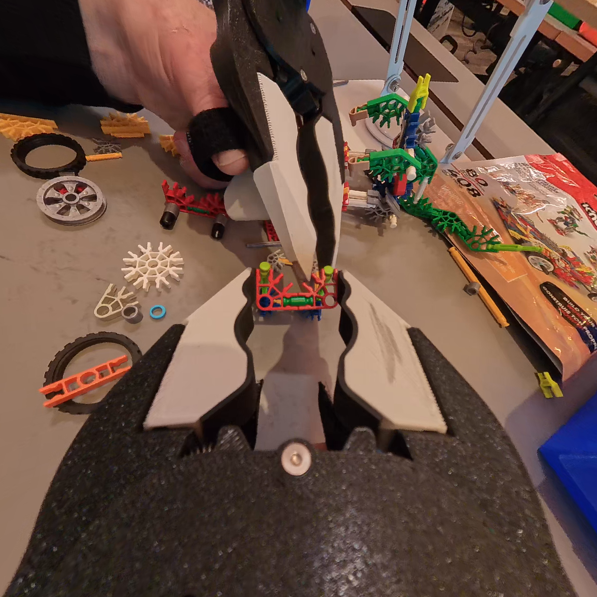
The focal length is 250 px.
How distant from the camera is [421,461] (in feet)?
0.180

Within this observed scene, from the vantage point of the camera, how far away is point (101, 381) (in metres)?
0.136

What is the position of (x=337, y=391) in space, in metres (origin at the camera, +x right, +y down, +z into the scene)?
(0.012, 0.029, 0.078)

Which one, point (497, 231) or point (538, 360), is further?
point (497, 231)

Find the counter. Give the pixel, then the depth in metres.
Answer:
(404,290), 0.221 metres

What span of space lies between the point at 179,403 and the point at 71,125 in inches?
11.29

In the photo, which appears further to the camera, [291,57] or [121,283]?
[121,283]

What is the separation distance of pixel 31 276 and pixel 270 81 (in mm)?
184

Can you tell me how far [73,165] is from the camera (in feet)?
0.636

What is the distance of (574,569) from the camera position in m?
0.154

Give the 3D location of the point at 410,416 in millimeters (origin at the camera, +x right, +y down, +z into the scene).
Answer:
(28, 30, 63)

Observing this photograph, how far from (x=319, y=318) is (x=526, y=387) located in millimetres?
182

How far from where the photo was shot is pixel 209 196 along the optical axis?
20.3 cm

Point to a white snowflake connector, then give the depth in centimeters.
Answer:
(152, 266), 17.9 centimeters

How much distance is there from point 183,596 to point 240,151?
6.16 inches

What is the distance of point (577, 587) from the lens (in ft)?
0.491

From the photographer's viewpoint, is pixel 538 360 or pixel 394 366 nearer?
pixel 394 366

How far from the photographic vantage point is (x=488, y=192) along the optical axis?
298 millimetres

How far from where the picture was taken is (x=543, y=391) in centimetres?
20.5
